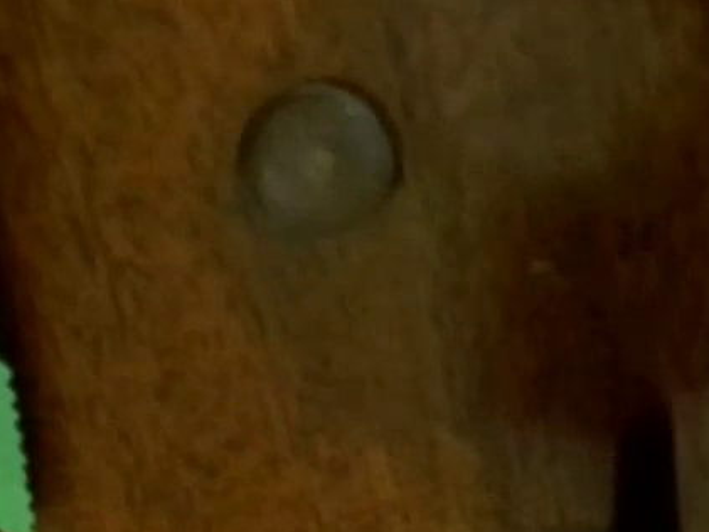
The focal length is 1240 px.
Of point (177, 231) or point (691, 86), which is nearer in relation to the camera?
point (691, 86)

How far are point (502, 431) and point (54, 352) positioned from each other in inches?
2.39

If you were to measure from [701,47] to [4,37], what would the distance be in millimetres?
85

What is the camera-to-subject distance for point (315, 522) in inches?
6.95

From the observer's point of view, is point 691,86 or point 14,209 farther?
point 14,209

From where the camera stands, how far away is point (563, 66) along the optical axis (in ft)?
0.494

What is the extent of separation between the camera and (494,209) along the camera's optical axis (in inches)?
6.20

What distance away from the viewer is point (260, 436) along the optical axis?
6.87 inches

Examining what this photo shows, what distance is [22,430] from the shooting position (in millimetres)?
182

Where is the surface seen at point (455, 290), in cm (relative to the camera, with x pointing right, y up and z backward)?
(1.3, -0.3, -16.2)

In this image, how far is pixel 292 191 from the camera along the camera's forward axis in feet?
0.532

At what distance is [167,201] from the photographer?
168 millimetres

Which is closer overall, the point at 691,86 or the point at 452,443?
the point at 691,86

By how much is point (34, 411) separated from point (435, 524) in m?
0.056

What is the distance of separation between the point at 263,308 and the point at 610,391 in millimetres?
47

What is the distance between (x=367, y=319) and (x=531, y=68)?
0.129ft

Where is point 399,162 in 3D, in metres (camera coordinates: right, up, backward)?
(0.006, 0.013, -0.159)

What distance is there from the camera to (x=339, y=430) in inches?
6.75

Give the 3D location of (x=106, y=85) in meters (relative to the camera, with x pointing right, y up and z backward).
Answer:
(-0.029, 0.022, -0.165)

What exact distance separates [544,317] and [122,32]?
0.204ft

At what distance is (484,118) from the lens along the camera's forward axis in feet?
0.508
